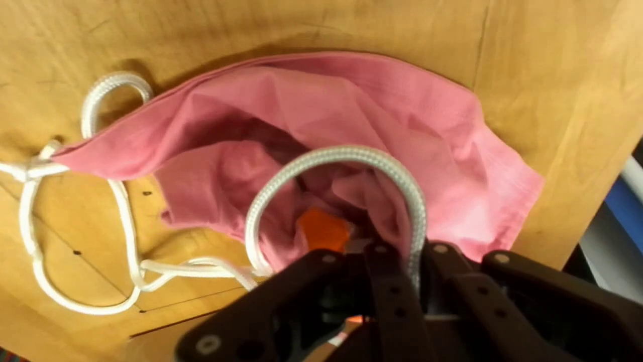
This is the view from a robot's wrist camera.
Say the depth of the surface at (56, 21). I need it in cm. The surface at (56, 21) lies at roughly 17.3 cm from the camera.
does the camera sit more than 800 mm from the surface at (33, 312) no
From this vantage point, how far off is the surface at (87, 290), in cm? The surface at (87, 290) sits 31.4 cm from the camera.
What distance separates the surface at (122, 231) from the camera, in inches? The surface at (122, 231) is at a depth of 10.8 in.
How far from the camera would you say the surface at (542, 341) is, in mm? In this image, the depth of the surface at (542, 341) is roughly 77 mm.
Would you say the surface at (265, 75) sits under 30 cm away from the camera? yes
